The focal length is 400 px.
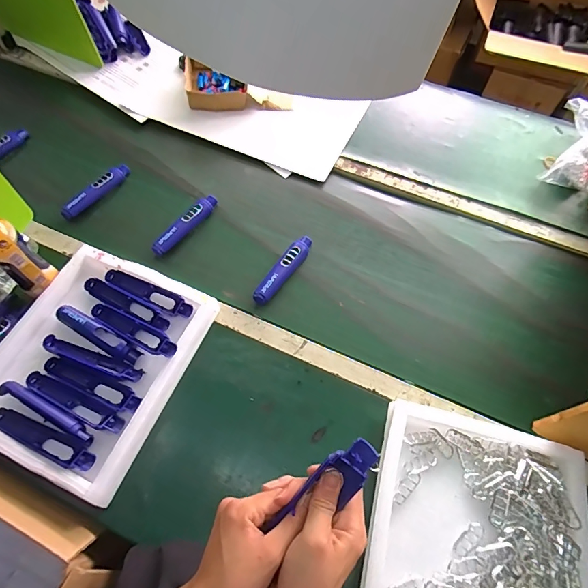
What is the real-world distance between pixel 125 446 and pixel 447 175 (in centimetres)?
83.4

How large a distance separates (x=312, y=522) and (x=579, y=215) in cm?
88.0

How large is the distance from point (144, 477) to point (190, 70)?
93.0 centimetres

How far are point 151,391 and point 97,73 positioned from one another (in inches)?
34.11

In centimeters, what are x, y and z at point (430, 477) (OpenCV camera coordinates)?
(20.1, 27.0, 58.9)

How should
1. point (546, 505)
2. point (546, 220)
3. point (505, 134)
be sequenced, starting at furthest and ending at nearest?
1. point (505, 134)
2. point (546, 220)
3. point (546, 505)

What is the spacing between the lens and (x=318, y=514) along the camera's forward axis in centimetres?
34.1

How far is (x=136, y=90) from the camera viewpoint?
3.308 ft

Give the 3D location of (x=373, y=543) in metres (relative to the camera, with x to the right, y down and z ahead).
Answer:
(0.105, 0.329, 0.528)

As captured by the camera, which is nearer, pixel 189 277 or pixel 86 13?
pixel 189 277

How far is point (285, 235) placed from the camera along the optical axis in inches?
32.84

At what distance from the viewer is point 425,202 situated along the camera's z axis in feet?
2.879

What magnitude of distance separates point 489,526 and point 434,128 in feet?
2.745

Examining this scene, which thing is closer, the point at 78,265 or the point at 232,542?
the point at 232,542

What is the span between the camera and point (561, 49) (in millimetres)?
1741

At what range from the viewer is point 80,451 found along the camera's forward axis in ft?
1.955

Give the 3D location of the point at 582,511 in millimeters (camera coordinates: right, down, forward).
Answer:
(399, 300, 553)

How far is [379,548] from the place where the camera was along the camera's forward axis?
20.63 inches

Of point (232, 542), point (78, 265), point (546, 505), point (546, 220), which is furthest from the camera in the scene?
point (546, 220)

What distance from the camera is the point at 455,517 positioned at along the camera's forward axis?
56.6 cm

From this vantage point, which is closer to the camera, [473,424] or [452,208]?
[473,424]

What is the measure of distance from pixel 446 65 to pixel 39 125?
73.24 inches

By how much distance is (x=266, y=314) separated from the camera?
0.752m
